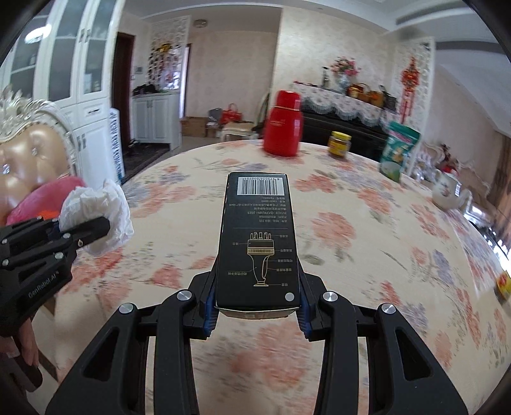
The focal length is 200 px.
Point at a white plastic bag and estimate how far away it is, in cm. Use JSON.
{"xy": [87, 202], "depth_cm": 11.4}
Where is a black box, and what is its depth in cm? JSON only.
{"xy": [258, 284], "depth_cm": 8.3}
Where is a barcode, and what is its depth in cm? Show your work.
Position in the image: (249, 186)
Endpoints: (238, 185), (283, 186)
Size in the image = sqrt((283 - 238)^2 + (186 - 185)^2) = 45 px
Actual size ≈ 2.7 cm
Depth = focal length * actual size / size in the image = 200 * 2.7 / 45 = 12.0 cm
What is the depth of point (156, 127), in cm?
270.3
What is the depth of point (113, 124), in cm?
149.5
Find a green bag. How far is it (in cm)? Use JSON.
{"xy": [403, 139], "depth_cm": 60.9}
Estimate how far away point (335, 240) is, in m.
0.320
